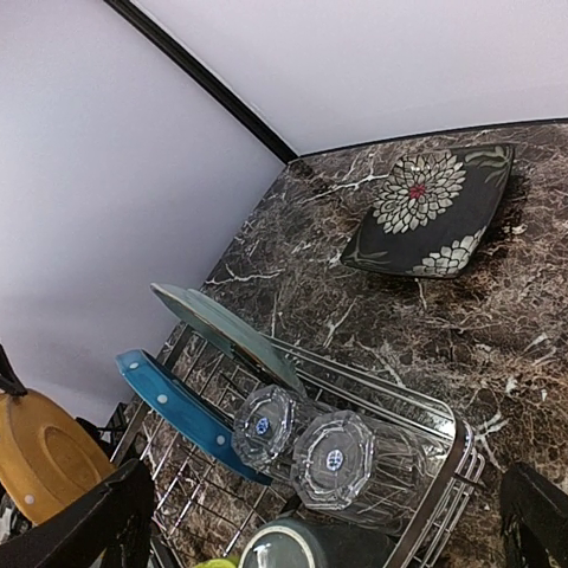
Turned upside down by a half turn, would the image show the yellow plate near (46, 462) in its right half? yes
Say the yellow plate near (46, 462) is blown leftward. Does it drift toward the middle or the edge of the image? the edge
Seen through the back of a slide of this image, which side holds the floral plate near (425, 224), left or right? left
